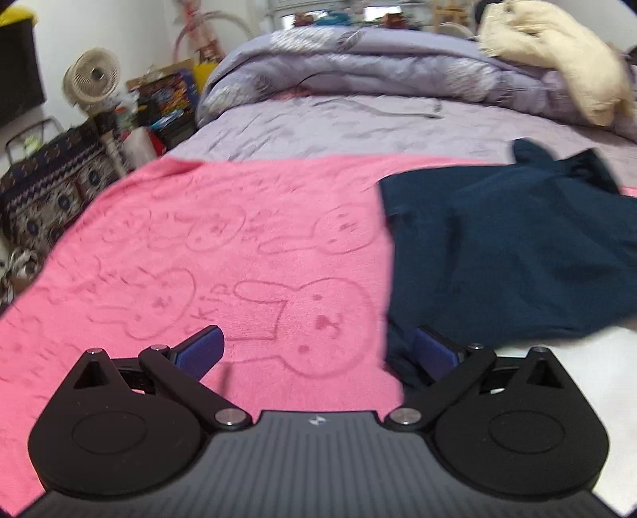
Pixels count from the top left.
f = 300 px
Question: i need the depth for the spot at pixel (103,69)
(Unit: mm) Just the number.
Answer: 800

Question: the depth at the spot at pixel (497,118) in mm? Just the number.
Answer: 565

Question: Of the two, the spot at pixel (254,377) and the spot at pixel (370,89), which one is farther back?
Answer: spot at pixel (370,89)

